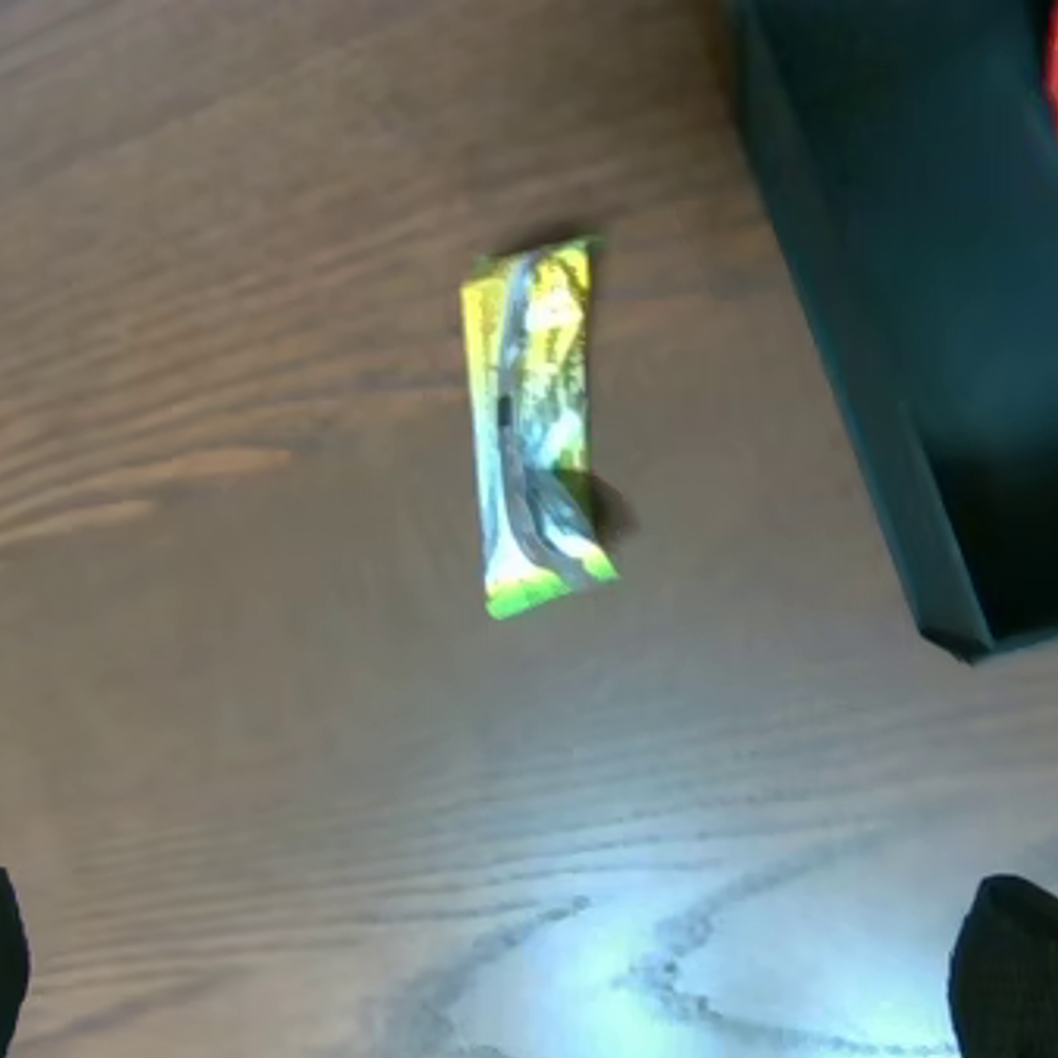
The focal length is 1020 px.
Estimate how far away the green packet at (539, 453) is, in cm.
33.5
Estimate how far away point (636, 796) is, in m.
0.347
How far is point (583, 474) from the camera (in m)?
0.348
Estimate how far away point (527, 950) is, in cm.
35.8
